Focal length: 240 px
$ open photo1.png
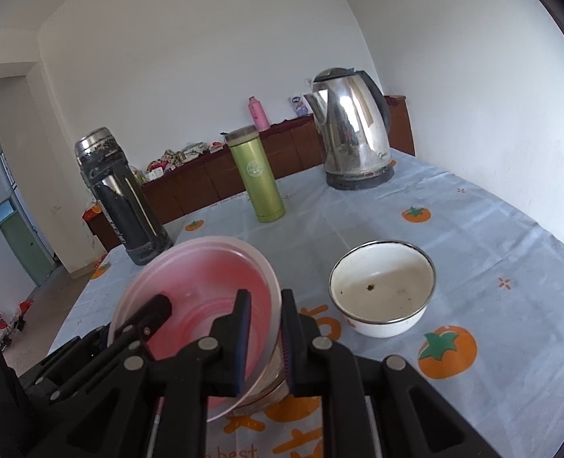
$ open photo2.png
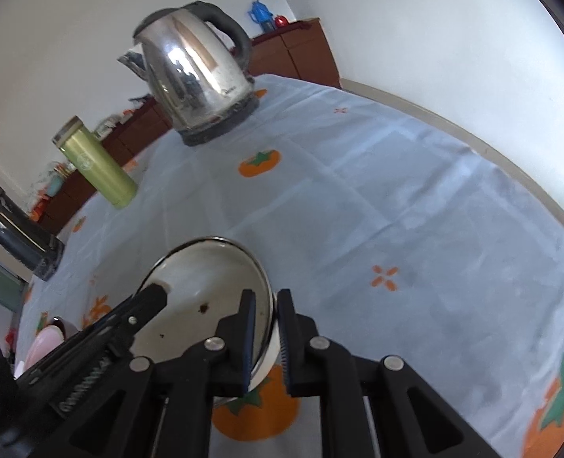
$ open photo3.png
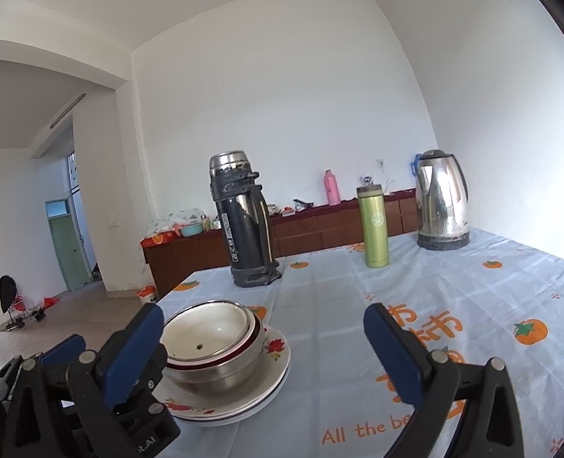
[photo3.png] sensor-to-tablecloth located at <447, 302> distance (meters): 0.3
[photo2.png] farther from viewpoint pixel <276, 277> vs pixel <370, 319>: pixel <276, 277>
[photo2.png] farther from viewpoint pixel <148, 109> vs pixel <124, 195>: pixel <148, 109>
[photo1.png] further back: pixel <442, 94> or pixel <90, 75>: pixel <90, 75>
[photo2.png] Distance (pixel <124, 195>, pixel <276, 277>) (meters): 0.3
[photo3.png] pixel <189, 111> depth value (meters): 2.6
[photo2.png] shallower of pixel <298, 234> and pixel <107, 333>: pixel <107, 333>
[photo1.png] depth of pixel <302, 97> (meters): 2.2
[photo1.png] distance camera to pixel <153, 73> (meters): 1.9
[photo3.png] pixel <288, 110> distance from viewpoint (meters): 2.5
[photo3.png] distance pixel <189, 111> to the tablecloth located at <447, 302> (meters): 3.1
